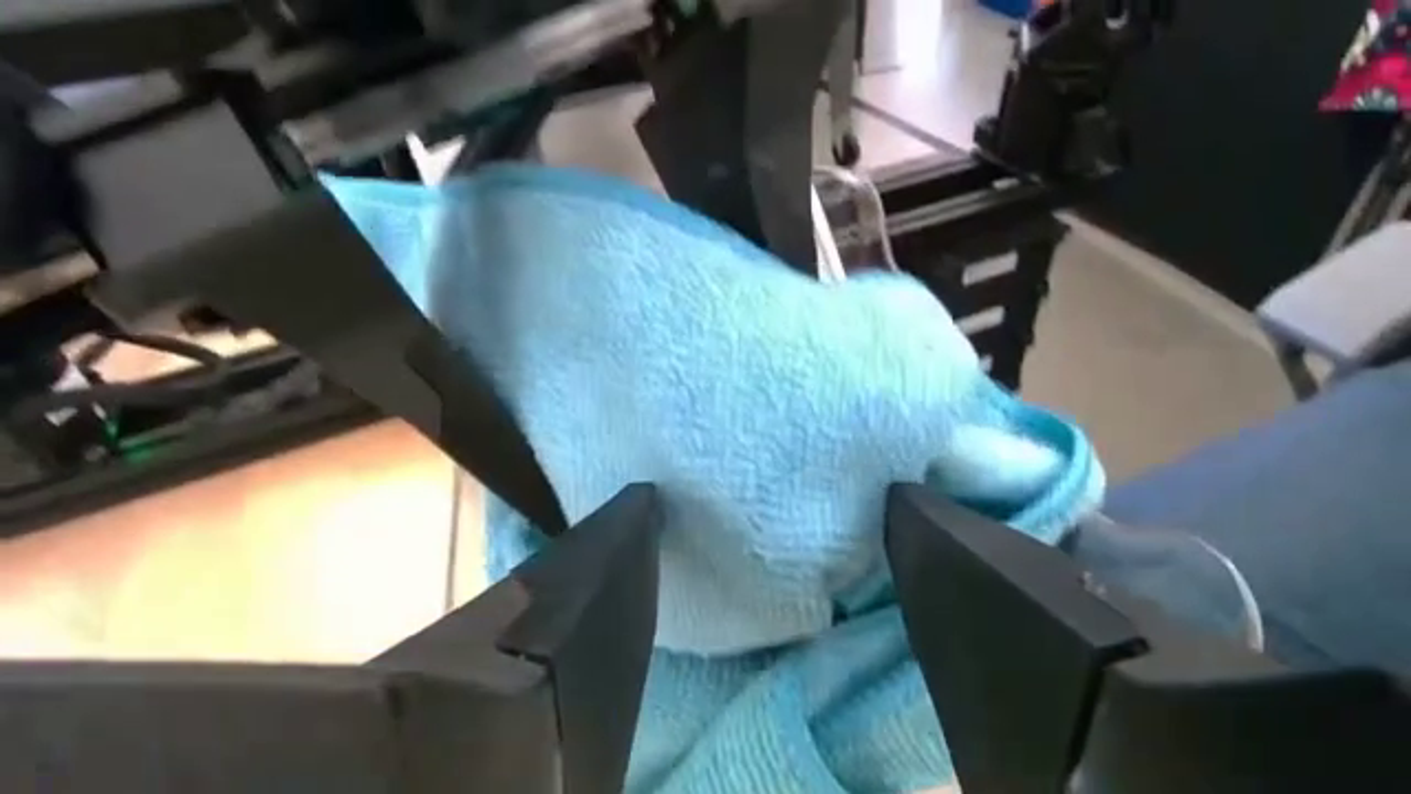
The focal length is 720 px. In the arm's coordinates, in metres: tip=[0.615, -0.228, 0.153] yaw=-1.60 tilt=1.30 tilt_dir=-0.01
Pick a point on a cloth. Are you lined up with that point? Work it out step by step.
Cloth: pixel (741, 384)
Going straight down, the gripper lands at: (776, 528)
Offset right in the picture ≈ -0.004 m
Offset up in the picture ≈ 0.013 m
Picture right, in the arm's axes = (cos(yaw), sin(yaw)) = (cos(-1.60), sin(-1.60)) = (-0.029, -1.000)
Picture up, in the arm's axes = (-sin(yaw), cos(yaw)) = (1.000, -0.029)
Move = offset right * picture right + offset up * picture up = -0.004 * (-0.029, -1.000) + 0.013 * (1.000, -0.029) = (0.013, 0.004) m
New position = tip + move = (0.615, -0.228) + (0.013, 0.004) = (0.628, -0.224) m
Length of the move = sqrt(0.013^2 + 0.004^2) = 0.014 m
Lined up (within 0.02 m)? 0.014 < 0.02, so yes
